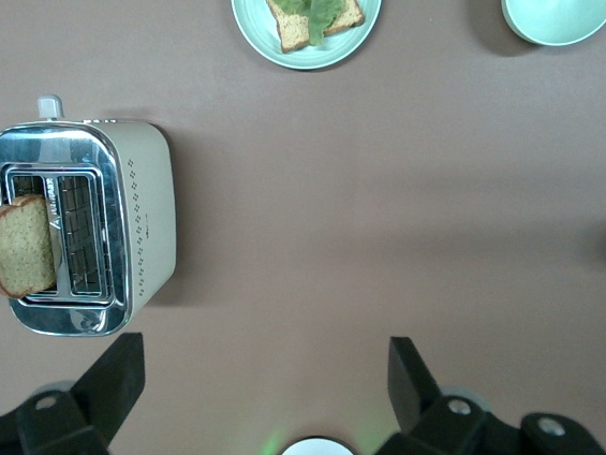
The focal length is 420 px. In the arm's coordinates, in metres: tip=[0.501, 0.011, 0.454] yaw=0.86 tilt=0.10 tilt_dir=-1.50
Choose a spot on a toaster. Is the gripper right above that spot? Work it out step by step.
Toaster: pixel (87, 225)
Where the gripper would land: (307, 195)
Error right in the picture ≈ -0.244 m
Error up in the picture ≈ -0.008 m
Picture right, in the arm's axes = (cos(yaw), sin(yaw)) = (cos(0.86), sin(0.86)) = (0.652, 0.758)
Picture up, in the arm's axes = (-sin(yaw), cos(yaw)) = (-0.758, 0.652)
Move = error right × picture right + error up × picture up = -0.244 × (0.652, 0.758) + (-0.008) × (-0.758, 0.652) = (-0.153, -0.190) m
New position = tip + move = (0.501, 0.011) + (-0.153, -0.190) = (0.348, -0.179) m
Length of the move = √((-0.153)² + (-0.190)²) = 0.244 m
Lined up (within 0.02 m)? 0.244 ≥ 0.02, so no
